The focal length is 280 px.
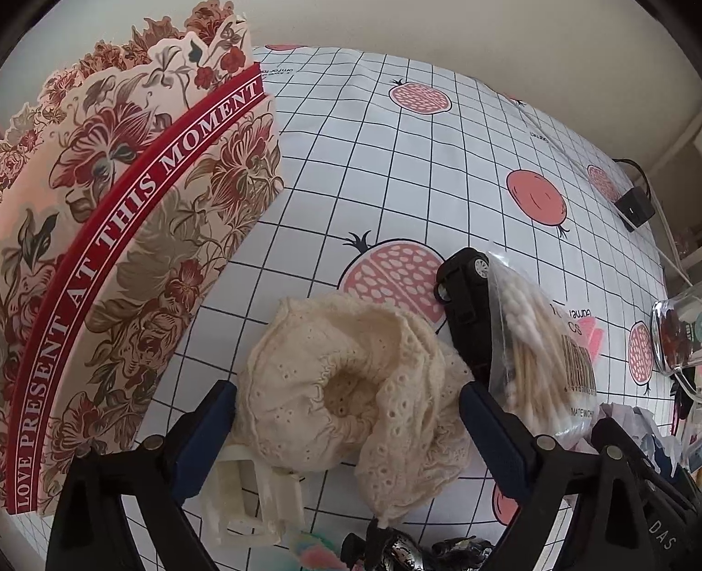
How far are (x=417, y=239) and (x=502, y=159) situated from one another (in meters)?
0.132

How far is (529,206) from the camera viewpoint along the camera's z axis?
0.186 m

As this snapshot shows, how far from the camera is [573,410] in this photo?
0.266 ft

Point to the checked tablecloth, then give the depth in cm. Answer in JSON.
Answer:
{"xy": [394, 164], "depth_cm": 18.5}

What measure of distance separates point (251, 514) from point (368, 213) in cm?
18.1

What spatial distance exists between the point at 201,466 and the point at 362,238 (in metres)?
0.136

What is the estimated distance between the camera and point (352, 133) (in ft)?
0.640

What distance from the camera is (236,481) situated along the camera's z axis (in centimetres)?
10.3

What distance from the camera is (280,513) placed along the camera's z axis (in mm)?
86

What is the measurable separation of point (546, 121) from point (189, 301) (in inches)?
16.74

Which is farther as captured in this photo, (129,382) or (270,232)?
(270,232)

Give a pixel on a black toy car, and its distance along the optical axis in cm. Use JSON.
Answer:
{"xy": [464, 306], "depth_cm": 12.8}

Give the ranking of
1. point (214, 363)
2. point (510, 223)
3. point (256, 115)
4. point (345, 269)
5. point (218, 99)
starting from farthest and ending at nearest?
point (510, 223)
point (345, 269)
point (214, 363)
point (256, 115)
point (218, 99)

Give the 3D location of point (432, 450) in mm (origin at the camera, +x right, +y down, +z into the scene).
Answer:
(31, 62, 91)

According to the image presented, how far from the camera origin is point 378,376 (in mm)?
101

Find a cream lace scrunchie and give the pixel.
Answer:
(348,394)

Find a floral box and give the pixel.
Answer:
(95,264)

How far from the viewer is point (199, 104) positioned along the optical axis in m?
0.075

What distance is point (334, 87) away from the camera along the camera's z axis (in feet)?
0.730

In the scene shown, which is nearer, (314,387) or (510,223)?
(314,387)

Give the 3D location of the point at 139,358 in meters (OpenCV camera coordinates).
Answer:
(-0.095, 0.031, 0.097)
